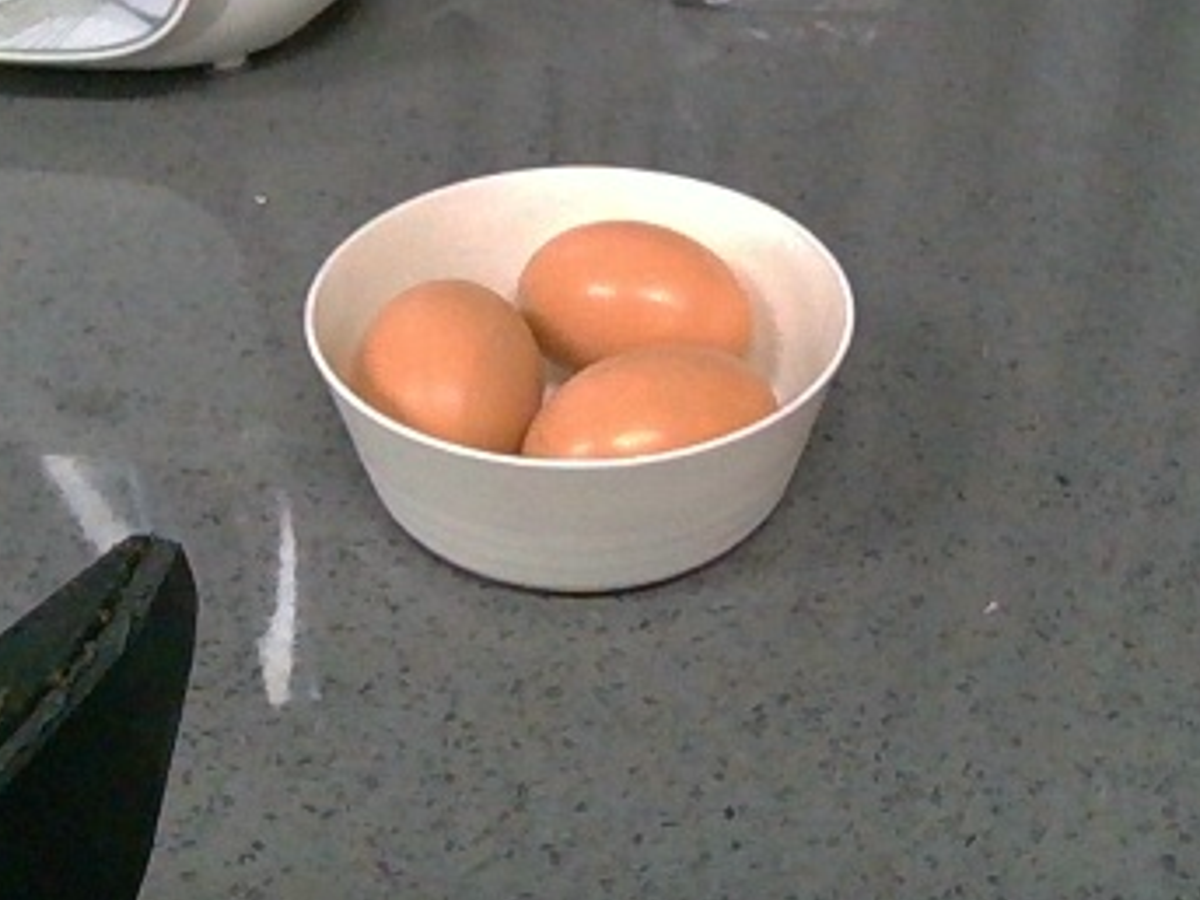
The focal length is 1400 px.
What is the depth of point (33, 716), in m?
0.078
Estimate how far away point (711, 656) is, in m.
0.276
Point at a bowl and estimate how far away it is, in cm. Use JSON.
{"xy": [582, 527], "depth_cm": 26.9}
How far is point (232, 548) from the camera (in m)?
0.303
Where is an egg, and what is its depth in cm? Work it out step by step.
Position in the image: (652, 400)
Edge pixels: (532, 422), (762, 380)
Span in pixels = √((762 - 532)² + (422 - 380)²) = 234 px
Actual span ≈ 4.9 cm
Depth = focal length · actual span / span in pixels = 1400 · 4.9 / 234 = 29.3 cm
